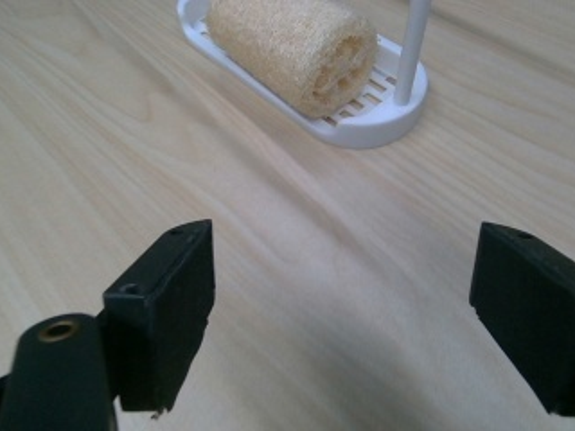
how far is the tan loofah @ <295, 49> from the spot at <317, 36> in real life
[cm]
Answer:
1.0
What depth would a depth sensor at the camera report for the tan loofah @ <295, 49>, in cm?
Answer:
16.6
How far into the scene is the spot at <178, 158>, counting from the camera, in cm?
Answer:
19.5
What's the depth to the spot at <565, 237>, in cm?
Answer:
15.5
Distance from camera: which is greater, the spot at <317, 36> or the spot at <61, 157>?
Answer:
spot at <61, 157>
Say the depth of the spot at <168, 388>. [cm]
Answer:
7.3
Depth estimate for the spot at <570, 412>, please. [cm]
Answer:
7.0
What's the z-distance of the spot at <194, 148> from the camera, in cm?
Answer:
19.7
